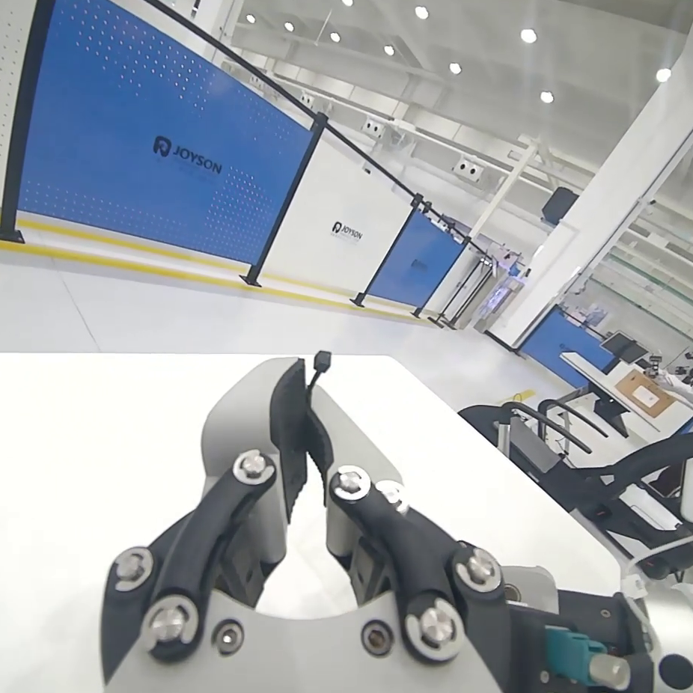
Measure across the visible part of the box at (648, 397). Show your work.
True span ≈ 28.7 cm
Edges: (623, 377), (664, 410)
Apparent span = √((664 − 623)² + (410 − 377)²) = 53 px
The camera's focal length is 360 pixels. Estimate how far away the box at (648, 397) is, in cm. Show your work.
Distance from the camera = focal length × true span ÷ apparent span = 360 × 28.7 ÷ 53 = 194.9 cm
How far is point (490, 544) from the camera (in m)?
0.458
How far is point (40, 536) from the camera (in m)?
0.228
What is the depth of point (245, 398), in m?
0.106
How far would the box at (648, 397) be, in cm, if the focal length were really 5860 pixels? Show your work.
Distance from the camera = focal length × true span ÷ apparent span = 5860 × 28.7 ÷ 53 = 3173.2 cm
